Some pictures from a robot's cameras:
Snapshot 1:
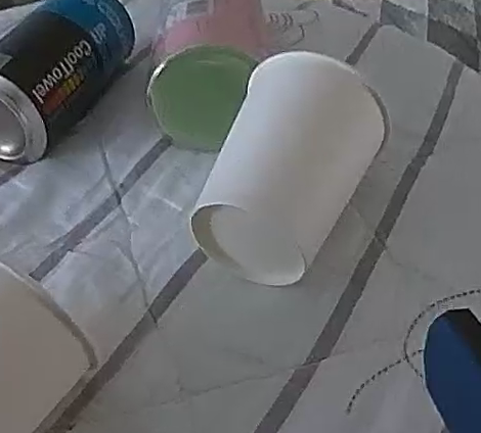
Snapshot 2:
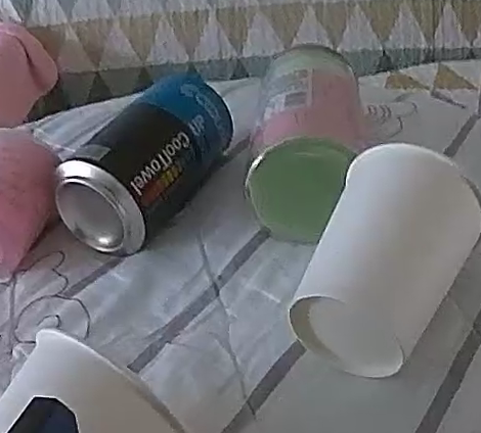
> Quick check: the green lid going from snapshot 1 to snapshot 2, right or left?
right
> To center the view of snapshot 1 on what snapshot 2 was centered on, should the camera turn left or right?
left
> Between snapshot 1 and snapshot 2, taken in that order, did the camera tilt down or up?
up
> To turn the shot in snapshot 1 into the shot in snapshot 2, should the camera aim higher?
yes
